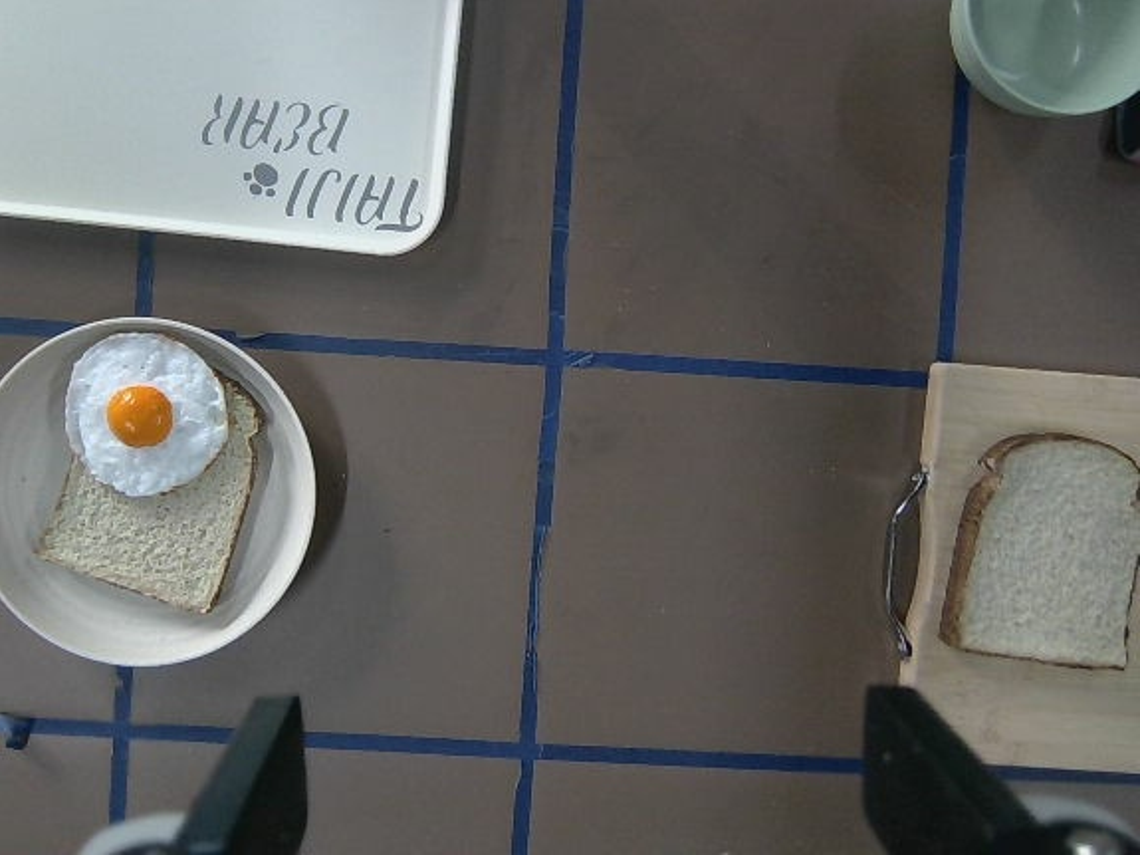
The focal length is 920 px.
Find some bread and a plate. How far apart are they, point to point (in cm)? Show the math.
Bread: at (1041, 582), depth ≈ 53.9 cm
Plate: at (18, 449), depth ≈ 53.3 cm
Difference in the image plane ≈ 60.1 cm
Depth difference = 53.9 - 53.3 = 0.6 cm
Straight-line distance = √(difference in the image plane² + depth difference²) = √(60.1² + 0.6²) = 60.1 cm
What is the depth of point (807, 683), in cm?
56.0
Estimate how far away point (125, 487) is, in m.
0.520
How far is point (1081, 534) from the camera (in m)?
0.539
